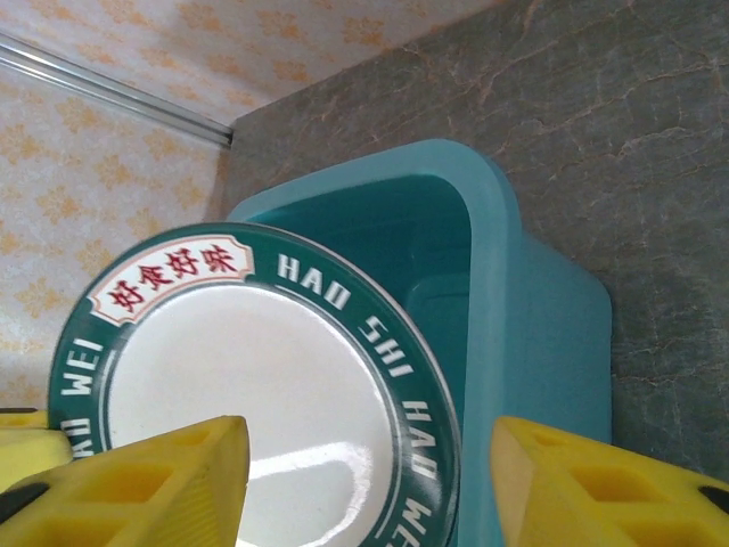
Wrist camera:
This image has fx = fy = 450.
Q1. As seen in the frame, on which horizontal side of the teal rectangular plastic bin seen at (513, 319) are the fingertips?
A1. left

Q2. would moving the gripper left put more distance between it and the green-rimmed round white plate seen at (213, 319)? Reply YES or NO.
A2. NO

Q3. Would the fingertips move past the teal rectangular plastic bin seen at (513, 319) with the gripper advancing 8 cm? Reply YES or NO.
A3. YES

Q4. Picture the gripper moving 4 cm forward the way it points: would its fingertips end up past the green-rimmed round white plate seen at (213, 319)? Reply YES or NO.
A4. NO

